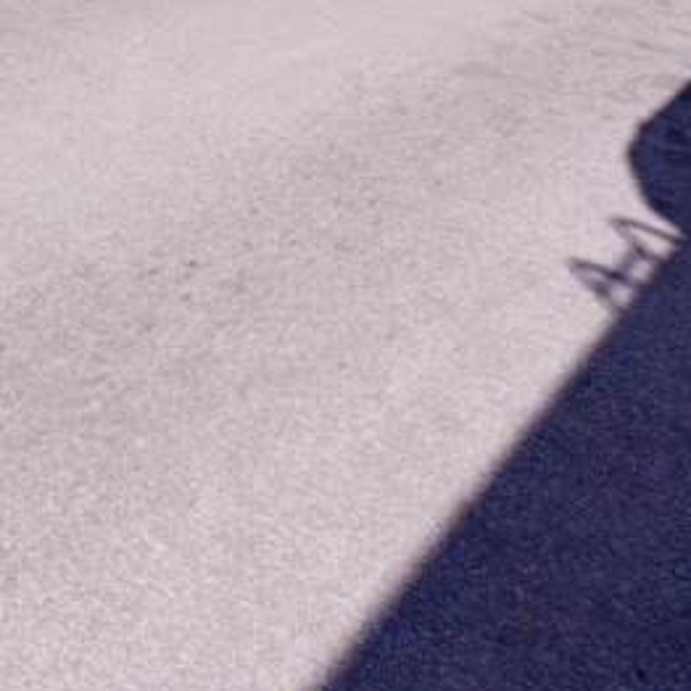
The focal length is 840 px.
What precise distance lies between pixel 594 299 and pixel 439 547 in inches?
76.8

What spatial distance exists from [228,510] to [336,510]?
416mm

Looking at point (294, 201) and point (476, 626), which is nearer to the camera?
point (476, 626)

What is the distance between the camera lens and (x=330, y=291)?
4.42 meters

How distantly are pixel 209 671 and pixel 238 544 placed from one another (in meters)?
0.48

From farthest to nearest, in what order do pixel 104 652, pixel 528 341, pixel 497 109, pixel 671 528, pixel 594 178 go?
pixel 497 109 → pixel 594 178 → pixel 528 341 → pixel 671 528 → pixel 104 652

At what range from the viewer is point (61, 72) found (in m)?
6.04

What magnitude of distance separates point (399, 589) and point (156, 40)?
17.2 ft

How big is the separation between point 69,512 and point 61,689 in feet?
2.15

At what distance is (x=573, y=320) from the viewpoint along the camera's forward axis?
14.9 ft

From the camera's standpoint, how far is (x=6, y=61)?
19.9ft

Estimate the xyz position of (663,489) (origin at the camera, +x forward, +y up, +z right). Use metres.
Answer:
(3.73, -0.55, 1.27)

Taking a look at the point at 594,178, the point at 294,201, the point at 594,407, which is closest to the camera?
the point at 594,407

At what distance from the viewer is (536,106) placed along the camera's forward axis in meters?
6.59

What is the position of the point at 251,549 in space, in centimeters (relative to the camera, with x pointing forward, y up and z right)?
(319, -72, -36)

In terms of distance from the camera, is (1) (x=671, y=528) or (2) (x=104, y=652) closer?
(2) (x=104, y=652)

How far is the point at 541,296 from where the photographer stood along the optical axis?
15.3ft

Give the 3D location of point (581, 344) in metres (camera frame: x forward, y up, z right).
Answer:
(4.38, 0.04, 1.14)

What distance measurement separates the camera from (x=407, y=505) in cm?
346

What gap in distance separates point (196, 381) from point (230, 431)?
1.08ft

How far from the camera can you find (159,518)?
3222 mm

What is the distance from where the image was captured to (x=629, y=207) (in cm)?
553

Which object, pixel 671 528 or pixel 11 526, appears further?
pixel 671 528
